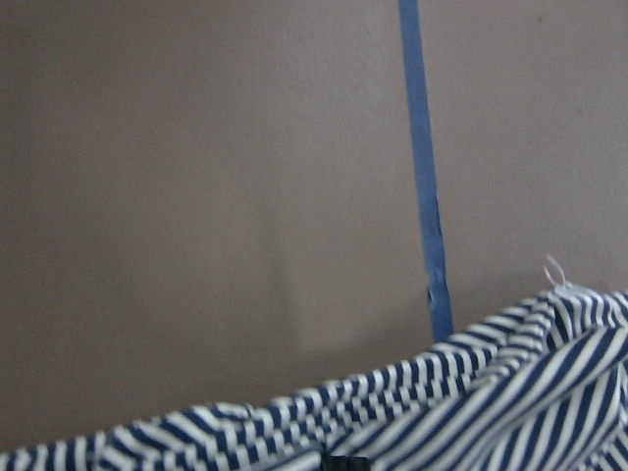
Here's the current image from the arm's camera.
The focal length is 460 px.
distance between the point at (116, 373) and the point at (2, 93) (centimeters): 11.2
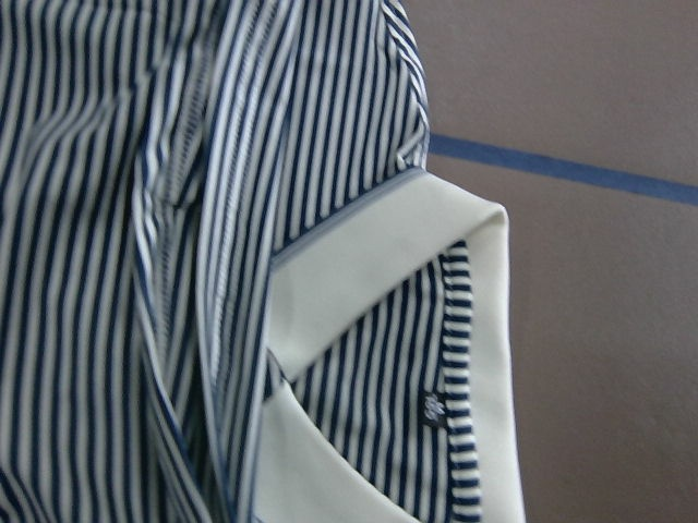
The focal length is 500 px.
distance between the point at (215, 222) and the point at (219, 171) (centimeters): 2.2
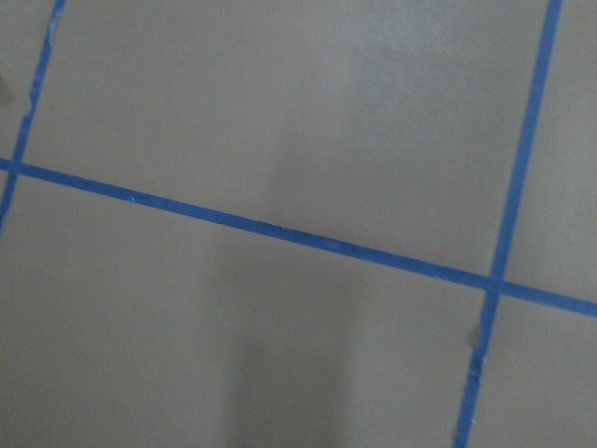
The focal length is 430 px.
distance between the point at (340, 217) and the point at (216, 228) (centimeters): 9.9
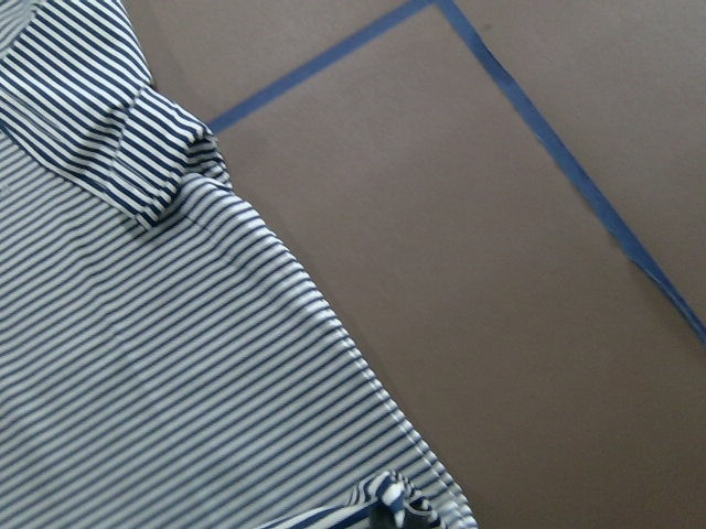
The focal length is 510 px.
distance between the point at (662, 468) and the point at (597, 425) (centimeters): 3.5
